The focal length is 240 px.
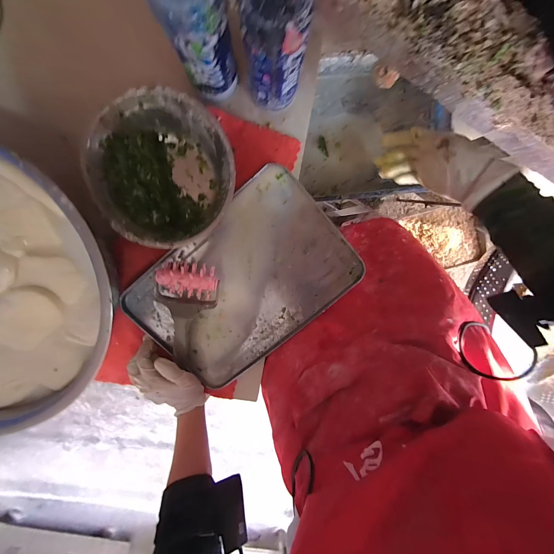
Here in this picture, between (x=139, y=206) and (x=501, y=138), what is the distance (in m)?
0.524

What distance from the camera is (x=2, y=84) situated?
0.329m

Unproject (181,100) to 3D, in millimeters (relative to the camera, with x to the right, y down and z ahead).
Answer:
(-118, -219, 297)

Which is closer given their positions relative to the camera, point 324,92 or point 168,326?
point 168,326

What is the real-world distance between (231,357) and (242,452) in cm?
132.8

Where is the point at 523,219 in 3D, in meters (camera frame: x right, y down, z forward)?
(0.279, -0.065, 0.271)

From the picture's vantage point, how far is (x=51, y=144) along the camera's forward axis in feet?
1.246

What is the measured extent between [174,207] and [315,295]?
26.2cm

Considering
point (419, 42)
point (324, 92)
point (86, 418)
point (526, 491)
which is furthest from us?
point (86, 418)

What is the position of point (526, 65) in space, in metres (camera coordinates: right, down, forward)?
(0.290, -0.246, 0.278)

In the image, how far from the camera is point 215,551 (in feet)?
0.960

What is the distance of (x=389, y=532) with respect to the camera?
7.06 inches

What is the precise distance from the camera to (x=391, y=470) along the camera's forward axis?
0.217 meters

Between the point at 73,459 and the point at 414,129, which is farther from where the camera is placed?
the point at 73,459

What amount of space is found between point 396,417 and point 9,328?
0.517 metres

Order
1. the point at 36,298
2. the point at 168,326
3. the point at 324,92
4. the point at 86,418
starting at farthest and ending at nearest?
the point at 86,418 > the point at 324,92 > the point at 168,326 > the point at 36,298

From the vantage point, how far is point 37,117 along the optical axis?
36.2cm

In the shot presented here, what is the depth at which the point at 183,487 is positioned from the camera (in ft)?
1.117

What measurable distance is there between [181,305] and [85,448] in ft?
5.425

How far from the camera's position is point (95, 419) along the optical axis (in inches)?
51.43

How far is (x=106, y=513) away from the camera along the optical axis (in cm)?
144.1

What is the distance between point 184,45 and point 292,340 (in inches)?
15.78

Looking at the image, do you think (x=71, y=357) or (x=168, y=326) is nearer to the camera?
(x=71, y=357)
